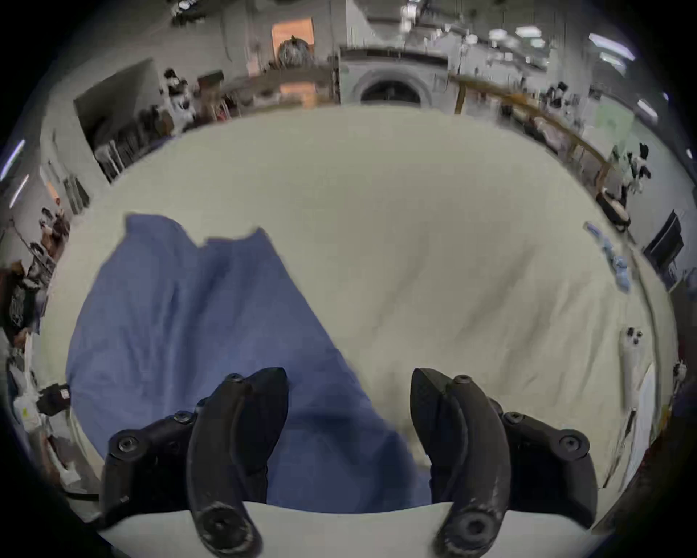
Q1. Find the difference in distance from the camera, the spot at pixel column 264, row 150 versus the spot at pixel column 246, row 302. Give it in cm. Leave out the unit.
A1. 17.6

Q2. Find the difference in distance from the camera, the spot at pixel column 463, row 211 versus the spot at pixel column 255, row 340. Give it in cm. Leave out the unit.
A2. 7.2

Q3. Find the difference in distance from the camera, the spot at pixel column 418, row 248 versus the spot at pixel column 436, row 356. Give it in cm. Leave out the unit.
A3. 5.4

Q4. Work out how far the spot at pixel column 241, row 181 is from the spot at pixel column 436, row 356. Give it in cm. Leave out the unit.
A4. 34.5

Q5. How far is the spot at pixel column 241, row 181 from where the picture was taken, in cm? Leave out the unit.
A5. 27.6

